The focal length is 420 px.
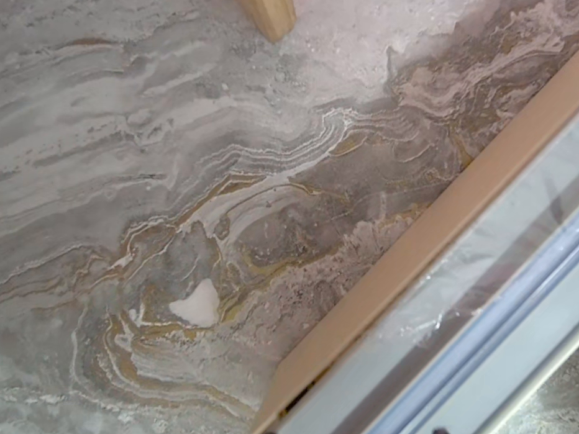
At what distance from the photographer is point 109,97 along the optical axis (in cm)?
19.2

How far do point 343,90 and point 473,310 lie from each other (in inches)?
4.08

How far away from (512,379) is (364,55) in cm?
13.1

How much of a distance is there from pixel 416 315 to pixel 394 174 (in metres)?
0.075

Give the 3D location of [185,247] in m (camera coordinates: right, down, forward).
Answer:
(-0.043, 0.012, 0.191)

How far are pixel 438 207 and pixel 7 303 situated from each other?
18.7cm

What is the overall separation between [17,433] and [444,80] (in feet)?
0.773

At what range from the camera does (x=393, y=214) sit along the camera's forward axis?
0.179 meters

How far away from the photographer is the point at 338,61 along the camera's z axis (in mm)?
178

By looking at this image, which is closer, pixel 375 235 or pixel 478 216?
pixel 478 216

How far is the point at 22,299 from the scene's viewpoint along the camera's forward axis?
0.201 m

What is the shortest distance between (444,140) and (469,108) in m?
0.017

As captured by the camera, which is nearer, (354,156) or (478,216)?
(478,216)

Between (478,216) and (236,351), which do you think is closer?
(478,216)

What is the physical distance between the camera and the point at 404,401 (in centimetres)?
12.1

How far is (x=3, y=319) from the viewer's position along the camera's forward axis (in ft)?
0.665

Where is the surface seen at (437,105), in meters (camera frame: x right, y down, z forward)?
(0.065, -0.045, 0.174)

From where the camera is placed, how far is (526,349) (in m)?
0.117

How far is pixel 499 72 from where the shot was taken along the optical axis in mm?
169

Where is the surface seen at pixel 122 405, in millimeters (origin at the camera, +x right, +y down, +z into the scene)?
(-71, 77, 198)

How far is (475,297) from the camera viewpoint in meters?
0.116
